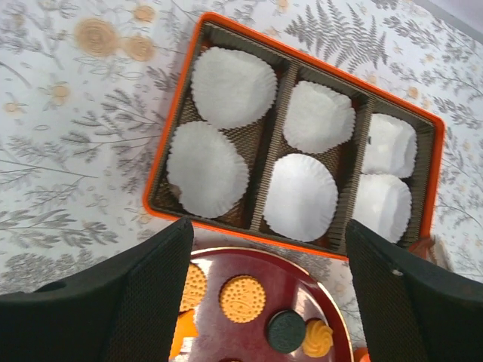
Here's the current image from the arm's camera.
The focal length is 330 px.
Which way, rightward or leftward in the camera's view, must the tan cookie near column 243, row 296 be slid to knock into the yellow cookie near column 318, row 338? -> rightward
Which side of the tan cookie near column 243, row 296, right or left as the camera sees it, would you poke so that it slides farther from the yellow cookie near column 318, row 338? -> right
